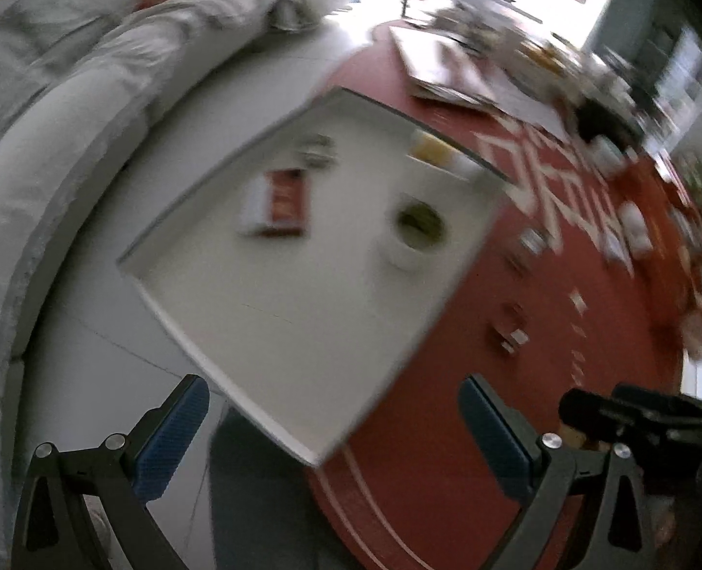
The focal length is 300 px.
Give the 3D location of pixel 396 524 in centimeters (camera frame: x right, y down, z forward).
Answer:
(3.5, 16.6, 15.7)

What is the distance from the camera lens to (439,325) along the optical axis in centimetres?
21.8

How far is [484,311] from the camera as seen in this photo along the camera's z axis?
22.5 cm

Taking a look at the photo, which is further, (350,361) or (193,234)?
(193,234)

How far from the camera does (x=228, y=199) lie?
0.24 m

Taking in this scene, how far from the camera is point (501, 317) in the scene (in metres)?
0.23

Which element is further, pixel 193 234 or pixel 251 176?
pixel 251 176

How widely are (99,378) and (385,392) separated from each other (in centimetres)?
77.4

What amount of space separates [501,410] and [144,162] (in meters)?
1.18

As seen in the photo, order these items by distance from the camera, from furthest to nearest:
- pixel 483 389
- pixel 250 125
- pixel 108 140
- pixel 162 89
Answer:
pixel 250 125 > pixel 162 89 > pixel 108 140 > pixel 483 389

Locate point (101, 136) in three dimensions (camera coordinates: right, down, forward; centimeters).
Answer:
(-60.8, -37.7, 47.3)

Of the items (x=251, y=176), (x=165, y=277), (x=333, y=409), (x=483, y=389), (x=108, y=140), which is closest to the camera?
(x=483, y=389)

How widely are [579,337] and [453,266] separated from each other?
0.502 ft

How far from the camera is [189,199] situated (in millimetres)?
213

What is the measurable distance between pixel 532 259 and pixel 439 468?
19.4cm

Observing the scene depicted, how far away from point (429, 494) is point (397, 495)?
0.92 inches

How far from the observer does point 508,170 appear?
0.982 ft

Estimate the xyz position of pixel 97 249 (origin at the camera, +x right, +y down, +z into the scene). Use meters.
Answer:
(-0.781, -0.117, 0.673)

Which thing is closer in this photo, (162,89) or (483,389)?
(483,389)

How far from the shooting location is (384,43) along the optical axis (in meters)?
0.42

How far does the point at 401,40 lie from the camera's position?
395 mm

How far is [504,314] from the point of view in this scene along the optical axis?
0.741 ft

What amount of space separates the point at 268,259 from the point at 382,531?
221mm
